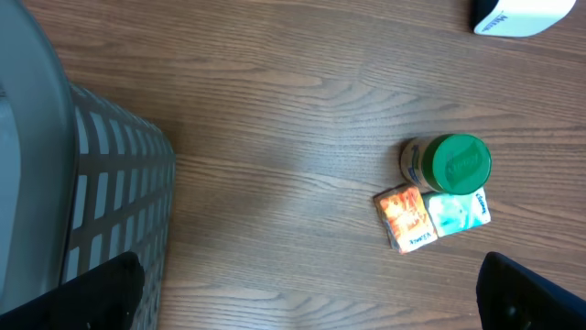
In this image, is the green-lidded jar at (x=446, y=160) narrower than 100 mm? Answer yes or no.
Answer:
Yes.
